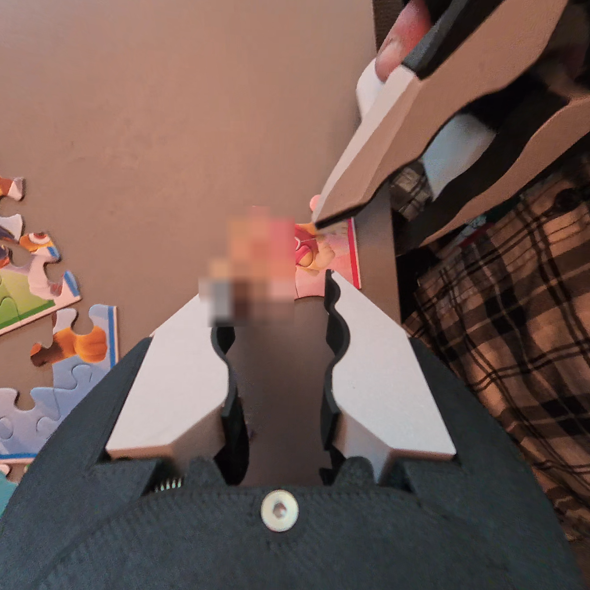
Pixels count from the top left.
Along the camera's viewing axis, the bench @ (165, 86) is 15.1 centimeters out.
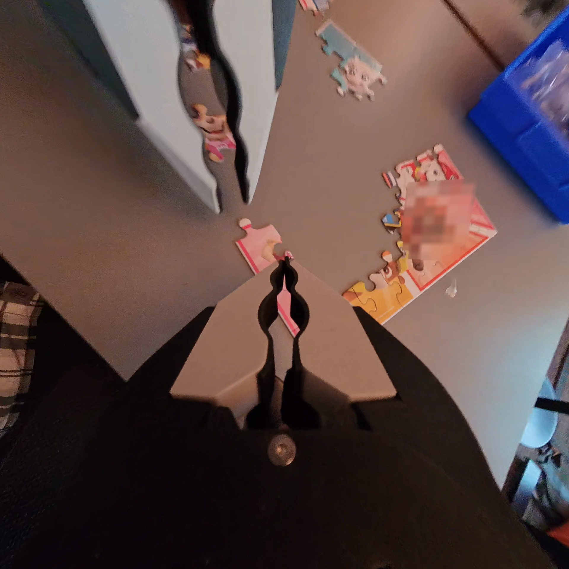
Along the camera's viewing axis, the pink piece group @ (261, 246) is 18.4 centimeters out.
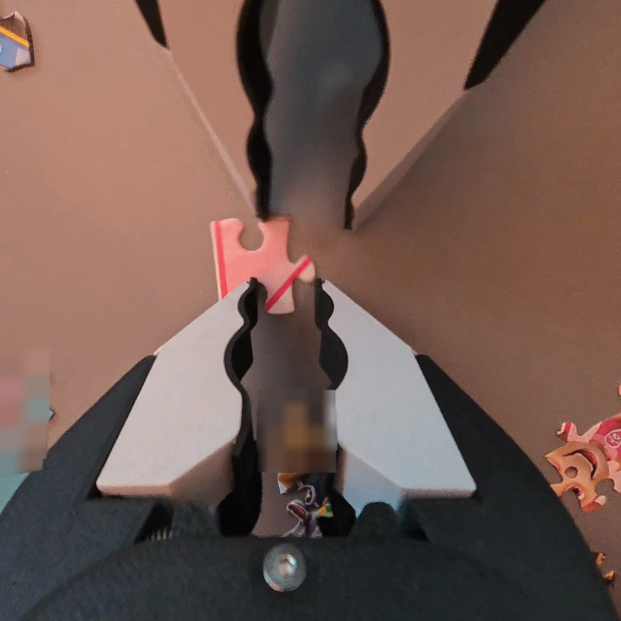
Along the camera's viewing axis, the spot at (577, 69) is 15.1 centimeters out.
